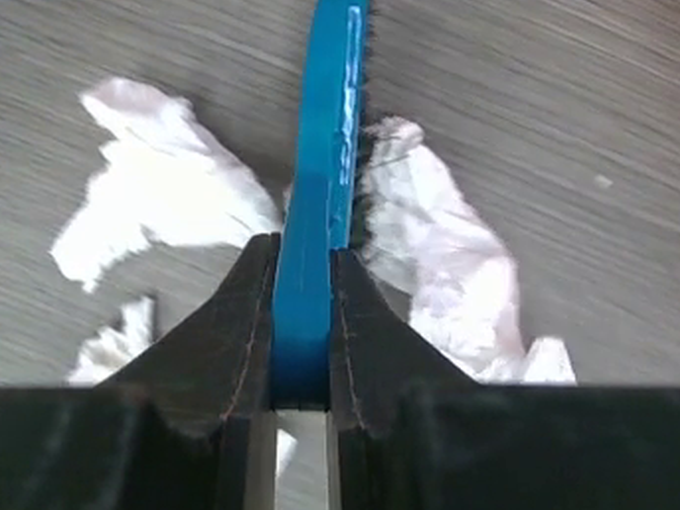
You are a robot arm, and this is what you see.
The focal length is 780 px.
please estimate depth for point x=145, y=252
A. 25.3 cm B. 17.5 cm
A
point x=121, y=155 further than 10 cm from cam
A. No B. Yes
B
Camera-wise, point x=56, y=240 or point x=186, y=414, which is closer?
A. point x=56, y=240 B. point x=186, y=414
B
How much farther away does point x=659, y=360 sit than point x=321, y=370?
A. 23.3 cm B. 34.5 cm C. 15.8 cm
C
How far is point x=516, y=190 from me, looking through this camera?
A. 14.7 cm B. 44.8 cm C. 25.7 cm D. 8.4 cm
C
